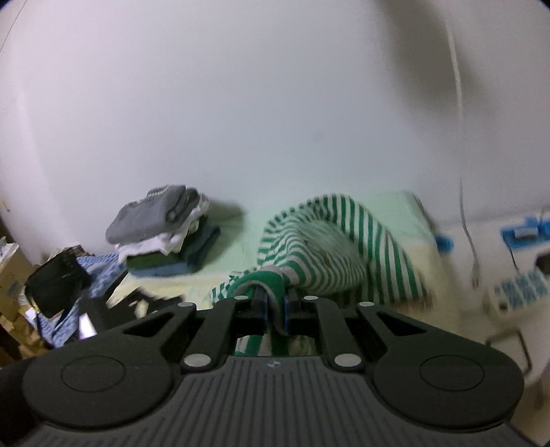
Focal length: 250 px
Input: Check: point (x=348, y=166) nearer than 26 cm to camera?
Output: No.
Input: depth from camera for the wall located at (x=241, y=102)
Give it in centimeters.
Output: 53.1 cm.
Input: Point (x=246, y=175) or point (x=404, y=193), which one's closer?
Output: Point (x=404, y=193).
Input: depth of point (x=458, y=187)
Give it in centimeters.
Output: 52.5 cm.
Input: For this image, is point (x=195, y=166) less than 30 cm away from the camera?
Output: No.
